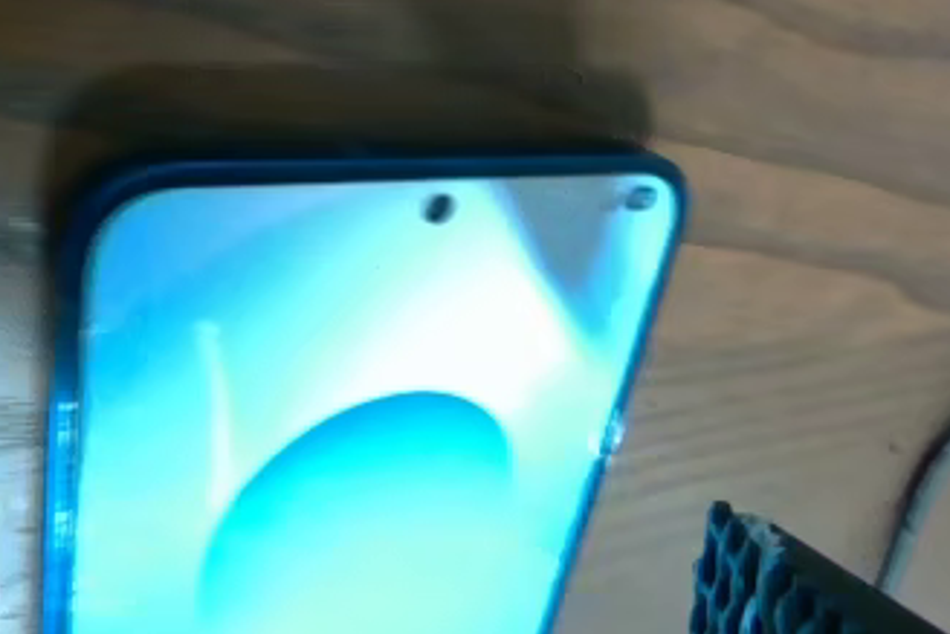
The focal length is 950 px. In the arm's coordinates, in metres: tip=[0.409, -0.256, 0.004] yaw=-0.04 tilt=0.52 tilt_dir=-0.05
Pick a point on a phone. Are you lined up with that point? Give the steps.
Phone: at (354, 325)
Spot straight below the gripper: (285, 505)
Error right in the picture ≈ 0.007 m
Error up in the picture ≈ 0.021 m
Picture right, in the arm's axes = (cos(yaw), sin(yaw)) = (cos(-0.04), sin(-0.04)) = (0.999, -0.040)
Picture up, in the arm's axes = (-sin(yaw), cos(yaw)) = (0.040, 0.999)
Move = error right · picture right + error up · picture up = 0.007 · (0.999, -0.040) + 0.021 · (0.040, 0.999) = (0.008, 0.021) m
Target = tip + move = (0.409, -0.256) + (0.008, 0.021) = (0.417, -0.235) m
Distance to move = √(0.008² + 0.021²) = 0.022 m
Lined up (within 0.02 m)? 0.022 ≥ 0.02, so no
